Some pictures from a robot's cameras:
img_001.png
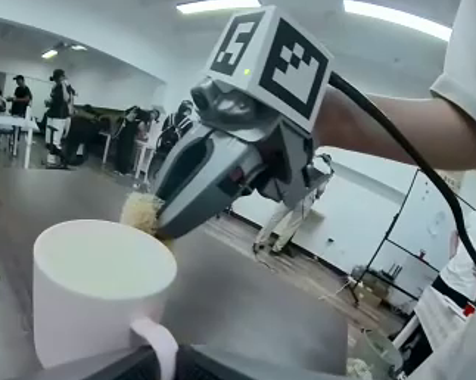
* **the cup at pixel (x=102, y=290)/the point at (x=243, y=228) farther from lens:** the point at (x=243, y=228)
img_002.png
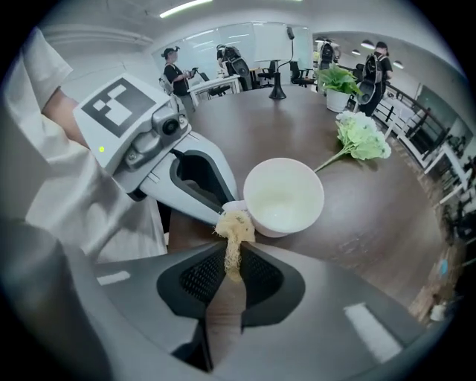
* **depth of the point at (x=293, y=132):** 0.30 metres
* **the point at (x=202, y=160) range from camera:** 0.13 metres
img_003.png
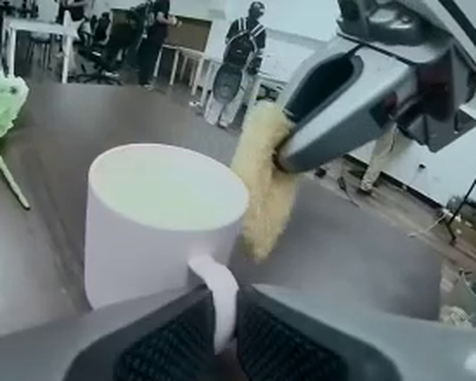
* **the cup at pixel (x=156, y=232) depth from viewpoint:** 0.11 metres
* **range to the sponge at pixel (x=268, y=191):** 0.18 metres
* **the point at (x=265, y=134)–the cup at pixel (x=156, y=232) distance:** 0.09 metres
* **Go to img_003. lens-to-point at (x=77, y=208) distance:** 0.21 metres
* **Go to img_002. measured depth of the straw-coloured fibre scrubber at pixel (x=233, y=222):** 0.11 metres
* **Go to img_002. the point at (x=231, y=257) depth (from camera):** 0.10 metres
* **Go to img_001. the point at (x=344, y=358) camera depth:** 0.24 metres
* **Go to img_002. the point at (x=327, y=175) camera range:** 0.20 metres
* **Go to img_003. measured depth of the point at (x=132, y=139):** 0.37 metres
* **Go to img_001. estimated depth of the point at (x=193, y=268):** 0.30 metres
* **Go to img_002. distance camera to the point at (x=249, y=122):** 0.38 metres
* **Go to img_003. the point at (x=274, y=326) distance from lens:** 0.09 metres
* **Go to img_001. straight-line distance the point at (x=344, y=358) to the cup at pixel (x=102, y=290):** 0.30 metres
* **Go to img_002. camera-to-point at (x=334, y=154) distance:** 0.23 metres
